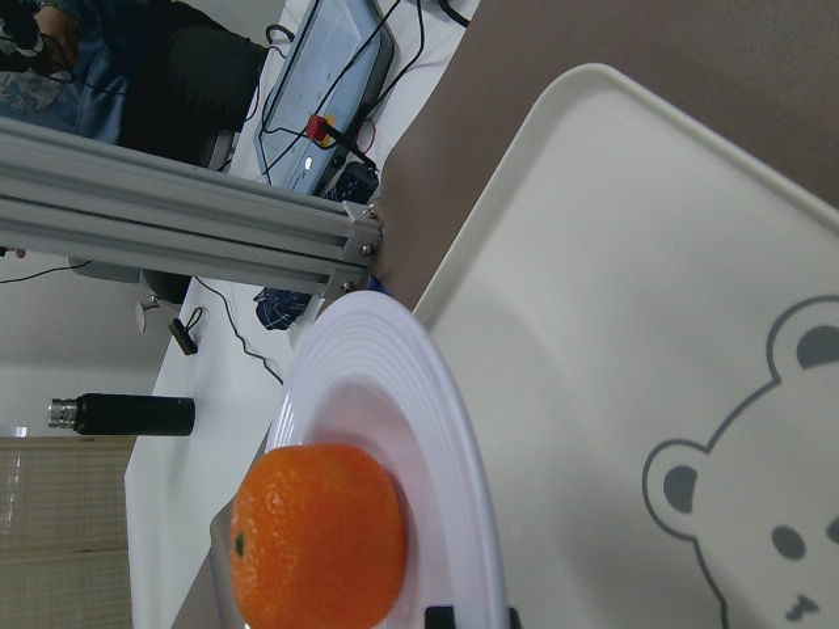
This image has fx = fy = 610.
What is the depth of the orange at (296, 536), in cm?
19.7
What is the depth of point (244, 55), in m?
1.21
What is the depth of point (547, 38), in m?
0.32
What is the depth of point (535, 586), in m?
0.28
